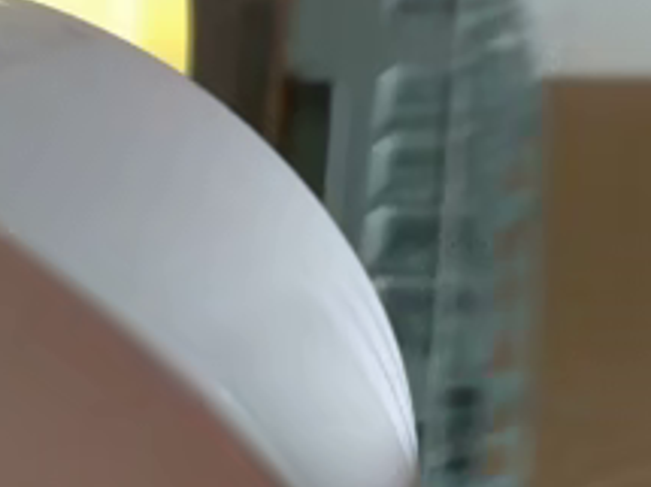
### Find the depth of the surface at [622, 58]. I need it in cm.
Around 114 centimetres.

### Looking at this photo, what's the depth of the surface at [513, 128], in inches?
38 inches or so.

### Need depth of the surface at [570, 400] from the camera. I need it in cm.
Maybe 111 centimetres.

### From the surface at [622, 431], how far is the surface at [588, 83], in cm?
Best guess: 41 centimetres.

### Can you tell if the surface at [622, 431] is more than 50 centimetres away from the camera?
Yes

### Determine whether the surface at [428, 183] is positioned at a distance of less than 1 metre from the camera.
Yes

